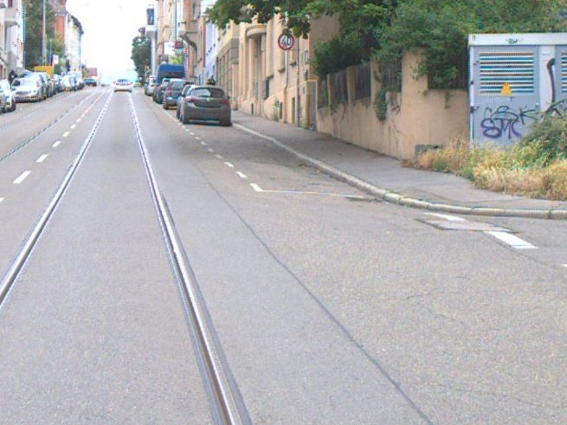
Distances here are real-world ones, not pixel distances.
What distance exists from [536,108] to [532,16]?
291 cm

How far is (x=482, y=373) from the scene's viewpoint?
8.07 m

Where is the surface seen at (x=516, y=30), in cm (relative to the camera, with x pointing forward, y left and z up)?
(2778, -456, 341)

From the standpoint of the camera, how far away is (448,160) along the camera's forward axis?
26.9m

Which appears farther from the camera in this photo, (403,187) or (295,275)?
(403,187)

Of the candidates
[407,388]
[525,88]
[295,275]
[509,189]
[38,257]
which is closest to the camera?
[407,388]

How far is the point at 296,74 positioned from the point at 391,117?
57.3 feet

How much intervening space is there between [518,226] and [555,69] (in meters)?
9.85

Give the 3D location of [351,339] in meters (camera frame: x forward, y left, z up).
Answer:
(8.99, -0.42, -0.76)

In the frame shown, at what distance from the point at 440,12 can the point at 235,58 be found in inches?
1716

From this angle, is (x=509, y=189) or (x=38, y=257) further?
(x=509, y=189)

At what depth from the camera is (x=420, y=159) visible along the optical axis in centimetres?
2797

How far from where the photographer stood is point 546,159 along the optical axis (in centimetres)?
2266

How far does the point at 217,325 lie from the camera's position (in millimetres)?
9346

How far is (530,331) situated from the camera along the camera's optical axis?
9612 millimetres

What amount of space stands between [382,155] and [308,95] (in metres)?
13.4

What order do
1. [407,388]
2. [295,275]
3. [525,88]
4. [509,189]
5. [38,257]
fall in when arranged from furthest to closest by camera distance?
[525,88] → [509,189] → [38,257] → [295,275] → [407,388]

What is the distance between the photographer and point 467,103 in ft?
94.3

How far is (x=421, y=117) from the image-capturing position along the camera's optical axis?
28937 millimetres

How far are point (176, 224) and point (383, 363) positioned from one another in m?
7.88

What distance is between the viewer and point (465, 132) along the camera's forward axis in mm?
28788

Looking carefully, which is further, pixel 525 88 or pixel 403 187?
pixel 525 88

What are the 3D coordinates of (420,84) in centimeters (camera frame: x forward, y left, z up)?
(2888, -280, 251)
